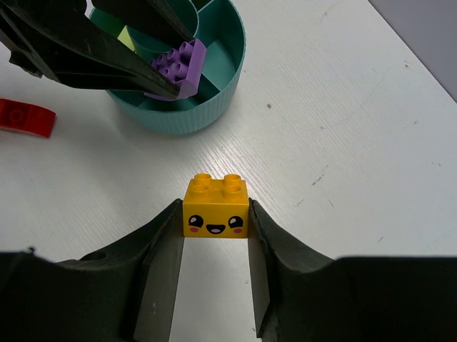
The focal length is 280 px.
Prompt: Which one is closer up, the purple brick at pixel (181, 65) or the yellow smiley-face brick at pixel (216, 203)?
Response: the yellow smiley-face brick

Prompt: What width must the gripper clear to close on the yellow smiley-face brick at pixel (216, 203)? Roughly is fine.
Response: 3 centimeters

